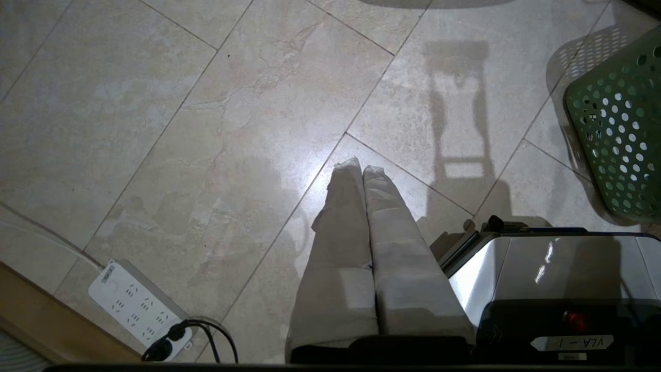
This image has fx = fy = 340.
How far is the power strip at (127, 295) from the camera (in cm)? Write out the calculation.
Real span ≈ 18.3 cm
Opposite edges: (102, 272), (167, 331)
Span in the image = √((167 - 102)² + (331 - 272)²) = 88 px
Distance from the camera = focal length · real span / span in the image = 340 · 18.3 / 88 = 70.7 cm
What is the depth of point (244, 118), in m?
0.73
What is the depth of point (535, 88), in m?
0.73
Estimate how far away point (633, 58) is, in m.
0.53
